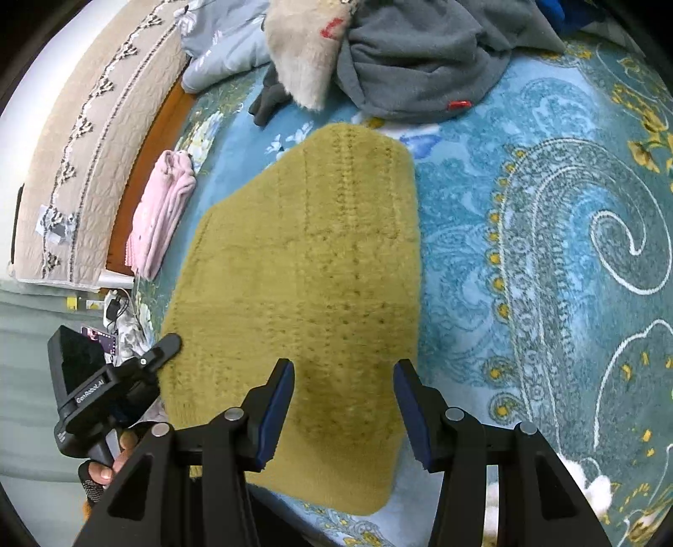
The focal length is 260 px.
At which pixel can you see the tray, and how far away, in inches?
Tray not visible.

distance camera the folded pink garment
Give it in inches.
About 18 in.

Out of the surface at x=335, y=441 and the surface at x=436, y=407, which one is the farther away?
The surface at x=335, y=441.

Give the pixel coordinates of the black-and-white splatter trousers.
No black-and-white splatter trousers in this image.

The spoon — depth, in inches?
Not visible.

